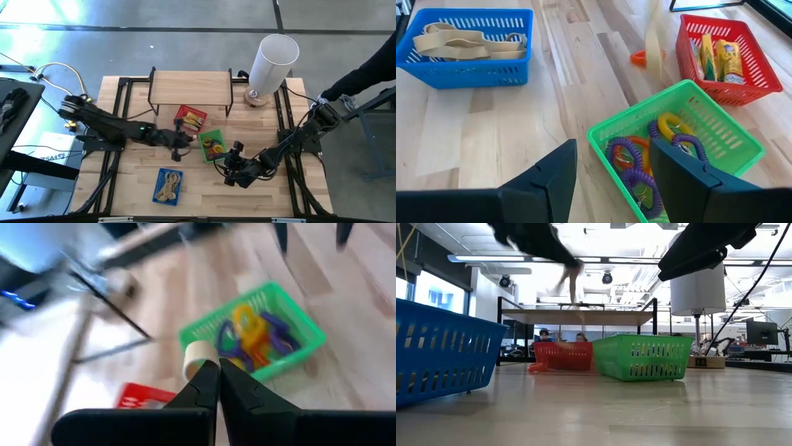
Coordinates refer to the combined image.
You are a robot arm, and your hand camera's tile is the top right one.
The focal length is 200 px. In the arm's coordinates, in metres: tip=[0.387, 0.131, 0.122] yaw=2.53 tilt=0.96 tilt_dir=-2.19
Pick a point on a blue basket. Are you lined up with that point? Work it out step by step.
Blue basket: pixel (471, 71)
Going straight down, the gripper lands at: (605, 197)
Offset right in the image ≈ -0.169 m
Offset up in the image ≈ 0.134 m
Image right, in the arm's axes = (cos(yaw), sin(yaw)) = (cos(2.53), sin(2.53)) = (-0.819, 0.574)
Image up, in the arm's axes = (-sin(yaw), cos(yaw)) = (-0.574, -0.819)
Move = offset right * image right + offset up * image up = -0.169 * (-0.819, 0.574) + 0.134 * (-0.574, -0.819) = (0.061, -0.207) m
New position = tip + move = (0.387, 0.131) + (0.061, -0.207) = (0.448, -0.076) m
Distance to move = sqrt(0.061^2 + (-0.207)^2) = 0.216 m
Lined up (within 0.02 m)? 0.216 >= 0.02, so no
